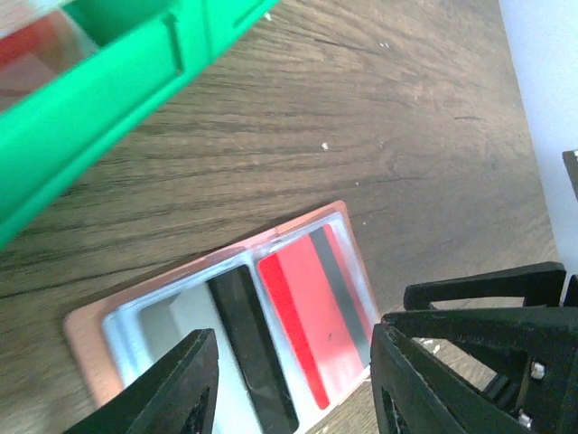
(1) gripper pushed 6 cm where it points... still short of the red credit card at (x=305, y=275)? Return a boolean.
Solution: True
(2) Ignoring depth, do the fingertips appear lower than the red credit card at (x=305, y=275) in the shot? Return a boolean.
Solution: True.
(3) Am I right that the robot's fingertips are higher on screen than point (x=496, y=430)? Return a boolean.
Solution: True.
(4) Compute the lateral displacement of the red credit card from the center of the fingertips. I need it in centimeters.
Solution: Something like 0.6 cm to the right.
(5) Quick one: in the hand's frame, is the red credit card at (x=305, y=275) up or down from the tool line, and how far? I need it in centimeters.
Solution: Move the gripper 3.4 cm down.
